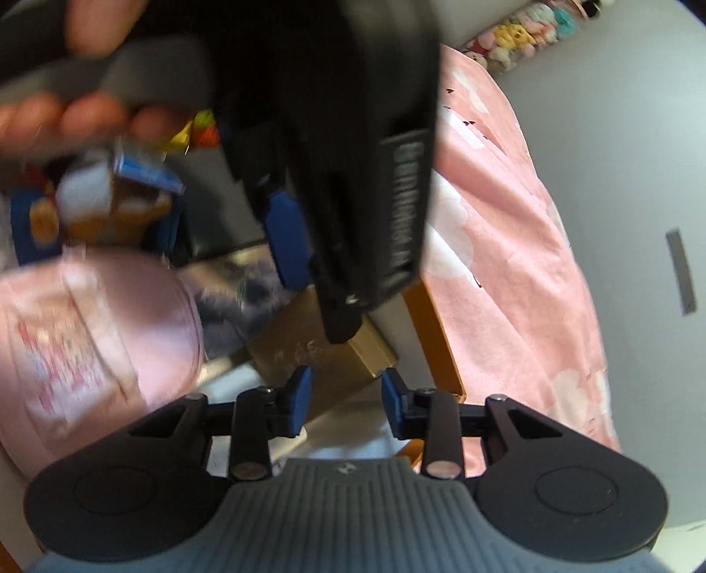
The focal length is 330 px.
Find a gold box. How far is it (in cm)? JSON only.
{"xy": [309, 348], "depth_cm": 16.3}
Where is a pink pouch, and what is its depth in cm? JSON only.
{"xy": [88, 344], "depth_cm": 10.6}
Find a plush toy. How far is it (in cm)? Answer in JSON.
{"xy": [110, 207], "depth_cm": 11.4}
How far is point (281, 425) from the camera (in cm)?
9.9
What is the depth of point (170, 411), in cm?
7.8
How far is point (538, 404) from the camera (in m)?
0.296
